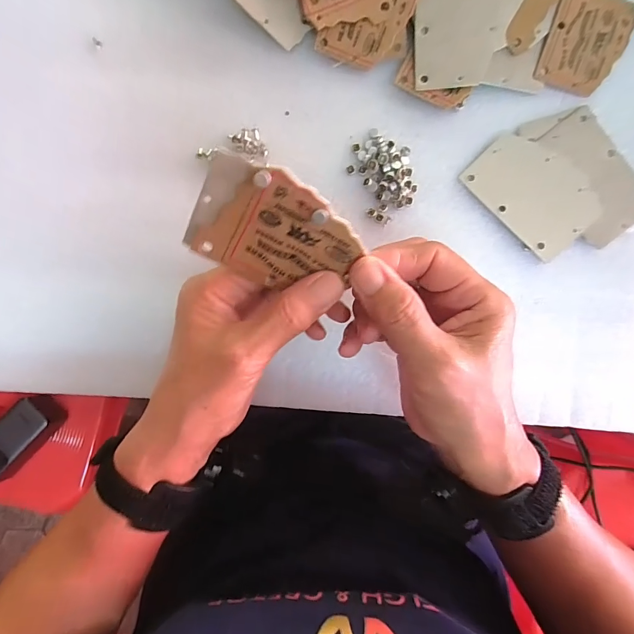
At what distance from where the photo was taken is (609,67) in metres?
0.283

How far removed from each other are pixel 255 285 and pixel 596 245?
23.8cm

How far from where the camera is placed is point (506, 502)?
7.94 inches

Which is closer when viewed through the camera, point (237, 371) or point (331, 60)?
point (237, 371)

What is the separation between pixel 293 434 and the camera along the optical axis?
0.355 m

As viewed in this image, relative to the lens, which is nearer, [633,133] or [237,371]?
[237,371]

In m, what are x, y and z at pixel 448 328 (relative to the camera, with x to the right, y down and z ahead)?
(0.066, 0.007, 0.193)

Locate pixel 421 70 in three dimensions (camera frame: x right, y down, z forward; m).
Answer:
(0.069, -0.166, 0.272)

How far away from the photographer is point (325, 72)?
0.275m

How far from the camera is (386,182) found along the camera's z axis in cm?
26.8

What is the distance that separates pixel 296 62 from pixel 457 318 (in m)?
0.214

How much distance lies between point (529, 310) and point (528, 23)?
19.2cm

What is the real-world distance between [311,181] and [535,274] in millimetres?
169

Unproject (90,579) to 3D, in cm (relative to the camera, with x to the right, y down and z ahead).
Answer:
(-13.8, 16.1, 21.0)

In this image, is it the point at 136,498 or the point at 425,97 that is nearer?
the point at 136,498

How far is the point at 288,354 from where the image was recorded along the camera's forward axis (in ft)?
0.872

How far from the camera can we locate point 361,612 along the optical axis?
19.7cm

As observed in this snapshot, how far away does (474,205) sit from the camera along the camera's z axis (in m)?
0.276

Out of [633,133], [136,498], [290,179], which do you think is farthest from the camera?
[633,133]

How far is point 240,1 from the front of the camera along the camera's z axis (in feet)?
0.866

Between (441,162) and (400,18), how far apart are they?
0.319 feet

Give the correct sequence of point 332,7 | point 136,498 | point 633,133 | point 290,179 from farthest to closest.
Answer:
1. point 633,133
2. point 332,7
3. point 136,498
4. point 290,179

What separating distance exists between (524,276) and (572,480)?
0.462 meters
